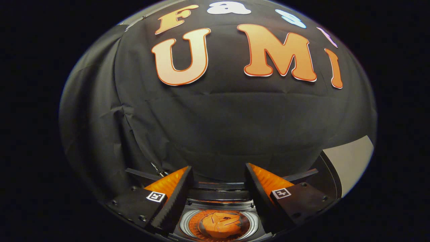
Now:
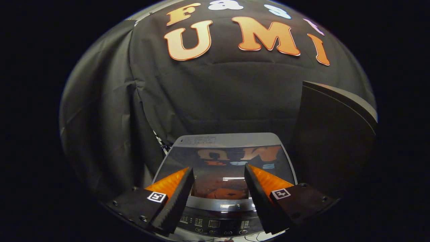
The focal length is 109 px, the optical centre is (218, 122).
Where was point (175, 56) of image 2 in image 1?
[165, 80]
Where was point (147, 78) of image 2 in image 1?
[136, 103]
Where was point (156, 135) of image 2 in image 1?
[151, 162]
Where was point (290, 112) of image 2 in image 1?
[293, 146]
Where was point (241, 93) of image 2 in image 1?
[242, 129]
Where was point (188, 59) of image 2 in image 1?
[180, 85]
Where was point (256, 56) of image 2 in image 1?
[265, 85]
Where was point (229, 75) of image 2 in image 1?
[230, 109]
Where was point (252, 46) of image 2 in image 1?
[261, 71]
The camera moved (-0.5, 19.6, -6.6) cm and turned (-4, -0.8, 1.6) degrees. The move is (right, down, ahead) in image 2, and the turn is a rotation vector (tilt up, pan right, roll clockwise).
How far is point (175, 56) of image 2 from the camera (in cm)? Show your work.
Same point in image 1: (165, 80)
Lens distortion: too large to triangulate
Estimated depth: about 51.7 cm
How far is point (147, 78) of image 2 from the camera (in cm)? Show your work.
Same point in image 1: (136, 103)
Lens distortion: too large to triangulate
Estimated depth: about 57.5 cm
